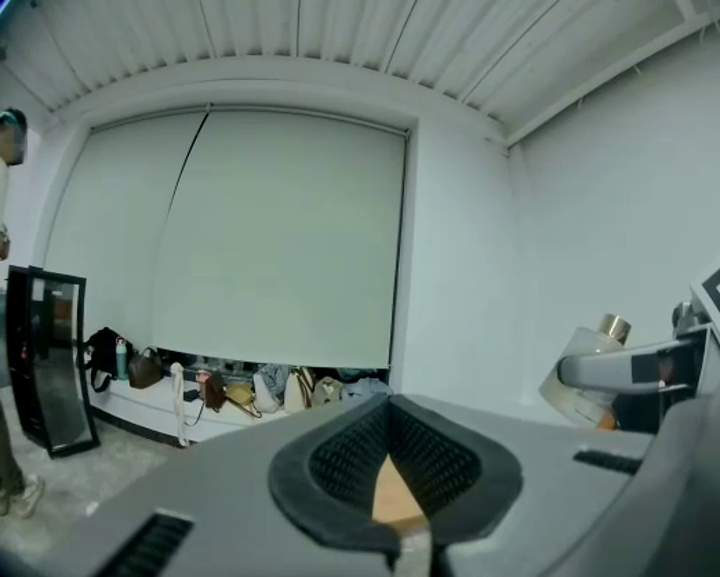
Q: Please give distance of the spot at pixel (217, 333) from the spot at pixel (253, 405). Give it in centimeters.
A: 52.3 centimeters
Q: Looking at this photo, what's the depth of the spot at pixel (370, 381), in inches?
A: 56.4 inches
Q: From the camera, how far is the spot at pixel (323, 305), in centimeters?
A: 140.1 centimeters
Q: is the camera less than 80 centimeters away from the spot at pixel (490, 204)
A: no
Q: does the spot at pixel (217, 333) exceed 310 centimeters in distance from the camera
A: no
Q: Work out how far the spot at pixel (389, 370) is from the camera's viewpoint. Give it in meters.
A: 1.446 meters
